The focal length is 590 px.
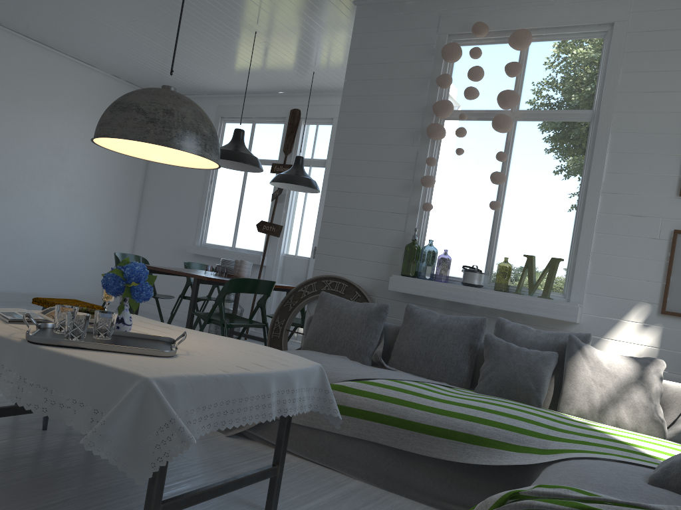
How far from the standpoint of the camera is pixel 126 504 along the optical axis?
2.62 metres

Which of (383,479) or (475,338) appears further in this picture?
(475,338)

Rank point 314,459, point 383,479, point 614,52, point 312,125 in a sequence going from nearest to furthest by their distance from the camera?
point 383,479 < point 314,459 < point 614,52 < point 312,125

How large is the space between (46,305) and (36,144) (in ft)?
15.1

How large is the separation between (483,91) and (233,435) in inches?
131

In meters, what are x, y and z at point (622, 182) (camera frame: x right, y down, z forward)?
(2.01, -0.59, 4.21)

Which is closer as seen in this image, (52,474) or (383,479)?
(52,474)

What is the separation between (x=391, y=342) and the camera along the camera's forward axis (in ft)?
14.6

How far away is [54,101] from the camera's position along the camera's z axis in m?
8.58

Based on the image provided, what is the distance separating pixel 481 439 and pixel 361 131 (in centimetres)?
312

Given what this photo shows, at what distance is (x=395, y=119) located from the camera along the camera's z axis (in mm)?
5170

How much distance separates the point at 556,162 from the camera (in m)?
4.52

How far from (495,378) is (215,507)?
196cm

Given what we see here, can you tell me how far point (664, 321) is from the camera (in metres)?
4.00

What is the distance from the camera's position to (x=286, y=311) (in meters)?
5.43

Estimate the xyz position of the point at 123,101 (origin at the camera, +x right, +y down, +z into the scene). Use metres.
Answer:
(-0.97, -0.73, 2.62)

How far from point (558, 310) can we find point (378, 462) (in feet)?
5.77

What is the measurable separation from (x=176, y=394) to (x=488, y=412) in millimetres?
1908

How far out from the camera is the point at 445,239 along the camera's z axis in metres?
4.91

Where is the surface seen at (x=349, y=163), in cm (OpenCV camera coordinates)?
(8, -93, 536)

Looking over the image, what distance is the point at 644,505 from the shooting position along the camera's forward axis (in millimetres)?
1875

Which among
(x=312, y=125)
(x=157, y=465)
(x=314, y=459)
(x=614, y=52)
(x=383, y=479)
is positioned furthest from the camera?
(x=312, y=125)
